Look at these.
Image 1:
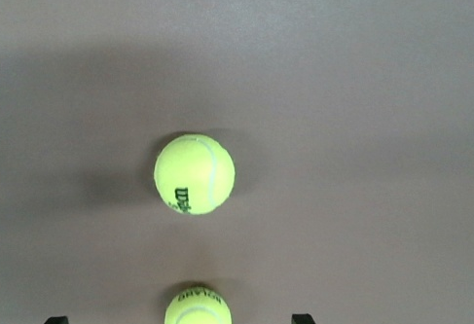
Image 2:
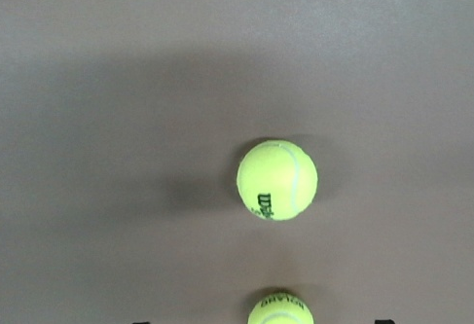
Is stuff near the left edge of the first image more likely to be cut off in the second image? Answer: no
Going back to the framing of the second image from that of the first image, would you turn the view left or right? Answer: left
